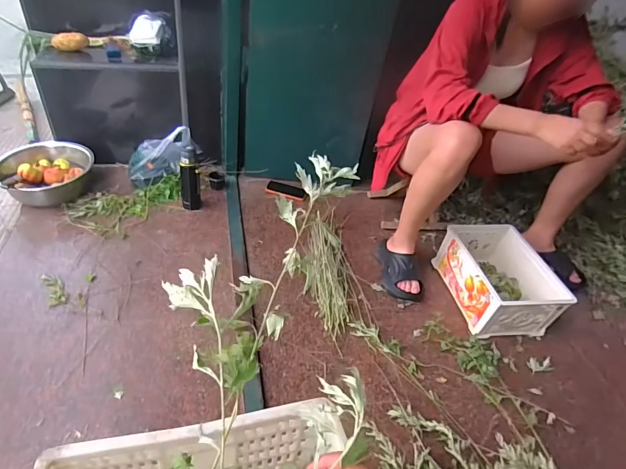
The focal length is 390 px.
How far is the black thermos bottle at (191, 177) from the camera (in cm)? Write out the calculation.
Endpoints: (186, 145), (192, 210)
Physical span ≈ 23.8 cm
Apparent span = sqrt((192 - 186)^2 + (210 - 145)^2) = 65 px
Distance = focal length * physical span / apparent span = 390 * 23.8 / 65 = 142.8 cm
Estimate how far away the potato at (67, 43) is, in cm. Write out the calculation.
Endpoints: (50, 42), (89, 42)
Physical span ≈ 15.5 cm
Apparent span = 89 - 50 = 39 px
Distance = focal length * physical span / apparent span = 390 * 15.5 / 39 = 155.0 cm
